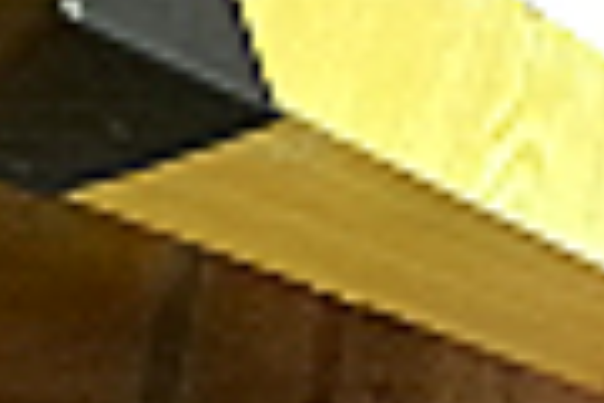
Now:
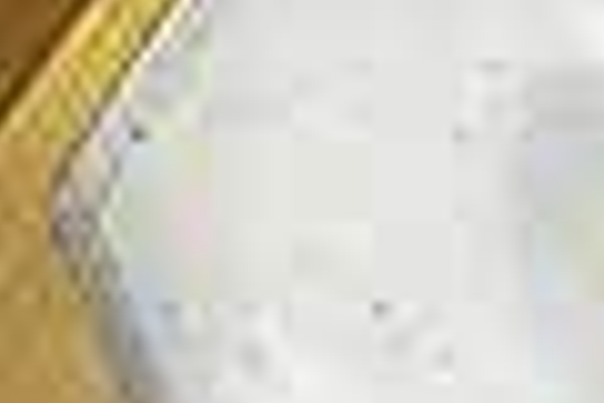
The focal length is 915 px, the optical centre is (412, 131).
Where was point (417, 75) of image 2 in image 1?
out of view
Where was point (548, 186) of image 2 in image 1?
out of view
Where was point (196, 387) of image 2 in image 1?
out of view
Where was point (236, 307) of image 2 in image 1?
out of view
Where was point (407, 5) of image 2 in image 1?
out of view
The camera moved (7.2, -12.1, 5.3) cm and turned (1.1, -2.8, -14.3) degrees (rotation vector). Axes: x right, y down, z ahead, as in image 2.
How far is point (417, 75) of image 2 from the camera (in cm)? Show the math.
Same point in image 1: out of view, so can't triangulate
Depth ≈ 23.6 cm
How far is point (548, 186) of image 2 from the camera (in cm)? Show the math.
Same point in image 1: out of view, so can't triangulate
Depth ≈ 26.7 cm
